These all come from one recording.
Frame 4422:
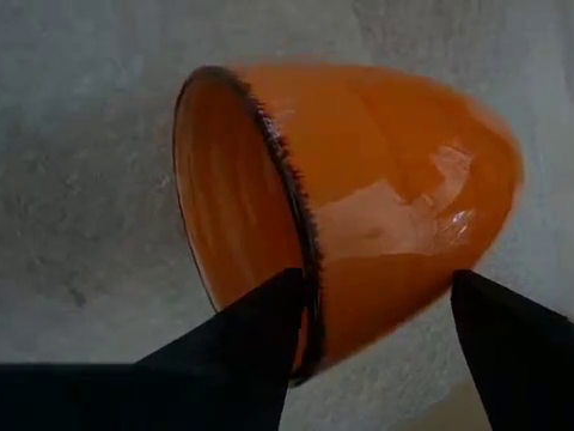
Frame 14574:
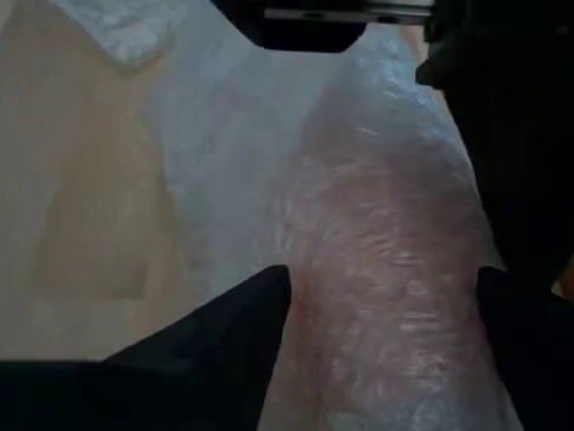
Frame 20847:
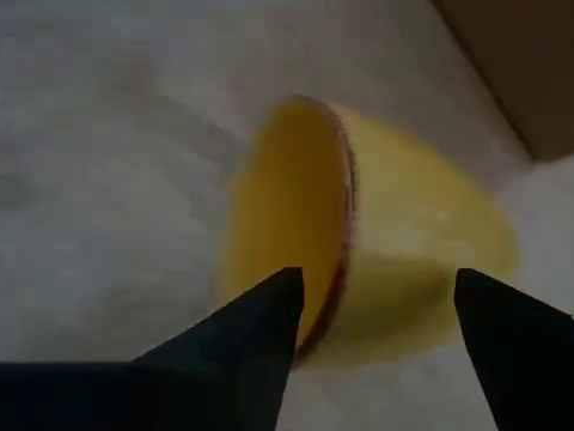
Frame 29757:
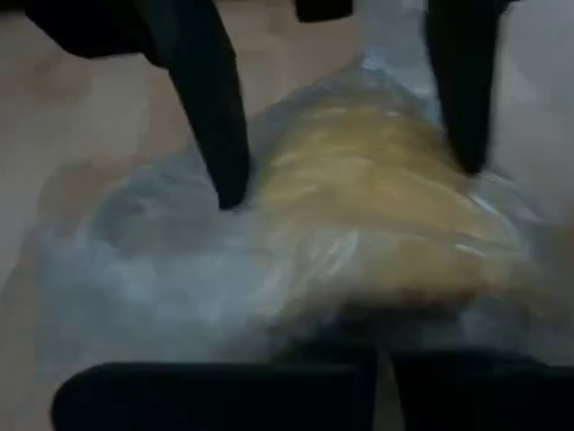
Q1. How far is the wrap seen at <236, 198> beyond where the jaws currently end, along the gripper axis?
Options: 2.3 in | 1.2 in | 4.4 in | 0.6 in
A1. 1.2 in

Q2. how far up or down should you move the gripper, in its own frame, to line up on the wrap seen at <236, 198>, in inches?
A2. up by 0.6 in

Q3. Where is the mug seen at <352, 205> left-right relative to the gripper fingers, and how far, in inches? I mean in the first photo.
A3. left by 0.3 in

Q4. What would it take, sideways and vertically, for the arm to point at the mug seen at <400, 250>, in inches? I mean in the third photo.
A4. right by 0.2 in, up by 0.5 in

